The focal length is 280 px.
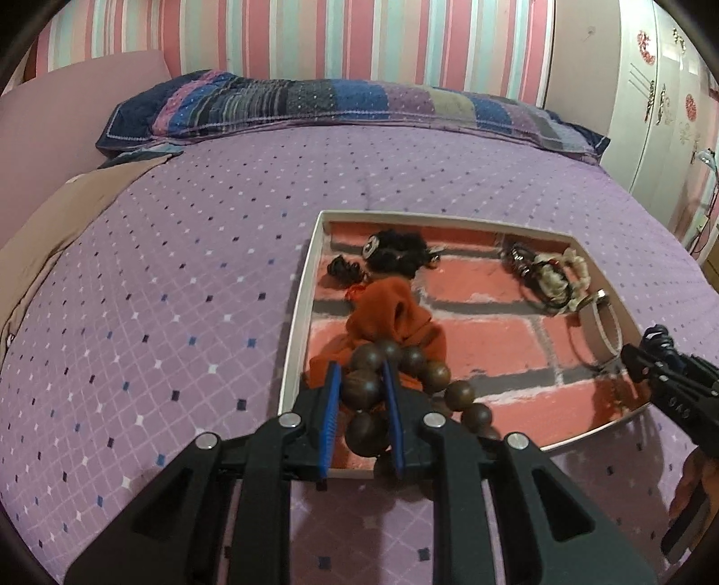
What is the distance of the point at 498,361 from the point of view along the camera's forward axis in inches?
7.71

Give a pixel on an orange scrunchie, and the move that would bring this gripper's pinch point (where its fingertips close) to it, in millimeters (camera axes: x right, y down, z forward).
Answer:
(387, 322), offset (16, -19, 27)

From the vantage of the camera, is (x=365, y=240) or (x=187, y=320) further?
(x=365, y=240)

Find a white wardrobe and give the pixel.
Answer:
(652, 90)

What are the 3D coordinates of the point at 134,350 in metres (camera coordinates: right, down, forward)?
(-0.200, 0.049, 0.182)

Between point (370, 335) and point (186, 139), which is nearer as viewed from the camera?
point (370, 335)

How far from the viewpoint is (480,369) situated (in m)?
0.191

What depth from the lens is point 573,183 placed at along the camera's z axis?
0.580 m

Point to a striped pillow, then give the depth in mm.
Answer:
(342, 104), 736 mm

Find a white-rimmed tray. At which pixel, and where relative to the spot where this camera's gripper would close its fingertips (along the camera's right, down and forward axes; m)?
(300,315), offset (-0.041, -0.021, 0.058)

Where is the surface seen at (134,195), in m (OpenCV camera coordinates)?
(-0.484, -0.215, 0.418)

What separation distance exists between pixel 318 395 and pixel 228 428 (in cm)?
10.5

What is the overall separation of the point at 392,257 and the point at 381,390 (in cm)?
16.6

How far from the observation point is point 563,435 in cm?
14.6

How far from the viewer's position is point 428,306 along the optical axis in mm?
235

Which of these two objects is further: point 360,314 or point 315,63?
point 315,63

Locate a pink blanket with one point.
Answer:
[41,225]

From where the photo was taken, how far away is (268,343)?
0.203m

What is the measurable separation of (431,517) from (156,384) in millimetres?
212

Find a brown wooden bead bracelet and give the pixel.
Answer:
(454,393)

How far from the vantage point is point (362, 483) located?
134 mm

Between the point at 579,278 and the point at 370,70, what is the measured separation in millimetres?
1476

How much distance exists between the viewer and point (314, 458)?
6.3cm
